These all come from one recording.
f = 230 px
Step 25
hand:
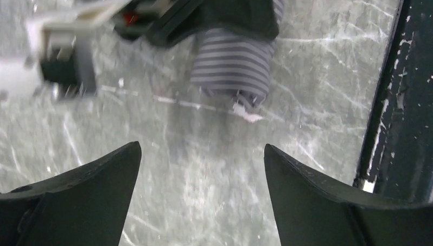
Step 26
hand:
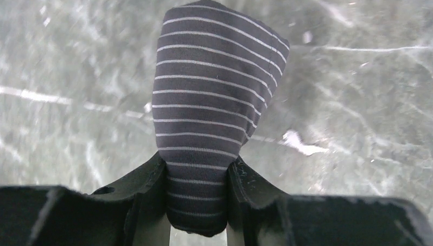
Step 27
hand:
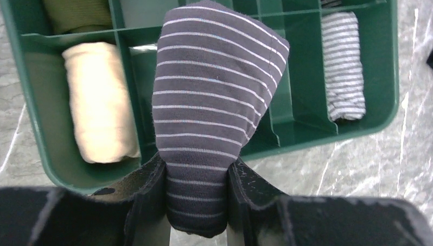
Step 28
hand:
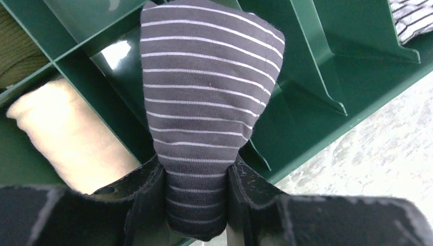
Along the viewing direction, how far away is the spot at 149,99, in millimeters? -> approx. 93 millimeters
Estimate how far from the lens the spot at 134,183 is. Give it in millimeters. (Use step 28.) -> approx. 81 millimeters
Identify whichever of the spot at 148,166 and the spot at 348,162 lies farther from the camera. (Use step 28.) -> the spot at 348,162
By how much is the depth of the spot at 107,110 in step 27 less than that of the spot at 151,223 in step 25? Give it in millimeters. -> 59 millimeters
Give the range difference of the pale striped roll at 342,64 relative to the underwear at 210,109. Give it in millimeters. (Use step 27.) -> approx. 129 millimeters
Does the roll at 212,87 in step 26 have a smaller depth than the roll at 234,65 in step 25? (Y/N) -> Y
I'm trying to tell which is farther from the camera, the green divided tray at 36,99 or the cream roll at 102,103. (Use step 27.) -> the cream roll
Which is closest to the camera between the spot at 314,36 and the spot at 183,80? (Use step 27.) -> the spot at 183,80
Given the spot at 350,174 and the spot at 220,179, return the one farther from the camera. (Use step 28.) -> the spot at 350,174
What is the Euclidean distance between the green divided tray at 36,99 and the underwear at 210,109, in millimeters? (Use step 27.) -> approx. 137 millimeters
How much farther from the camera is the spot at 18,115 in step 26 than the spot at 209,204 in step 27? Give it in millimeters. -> 126 millimeters
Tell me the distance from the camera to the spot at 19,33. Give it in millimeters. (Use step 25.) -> approx. 245 millimeters
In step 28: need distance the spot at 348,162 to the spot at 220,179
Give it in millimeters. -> approx. 237 millimeters
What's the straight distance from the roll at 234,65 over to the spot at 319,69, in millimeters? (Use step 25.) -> approx. 102 millimeters
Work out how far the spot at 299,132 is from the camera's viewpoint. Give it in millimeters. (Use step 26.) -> approx. 192 millimeters
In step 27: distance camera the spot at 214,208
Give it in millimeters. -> approx. 102 millimeters
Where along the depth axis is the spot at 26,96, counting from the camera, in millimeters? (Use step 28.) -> approx. 142 millimeters
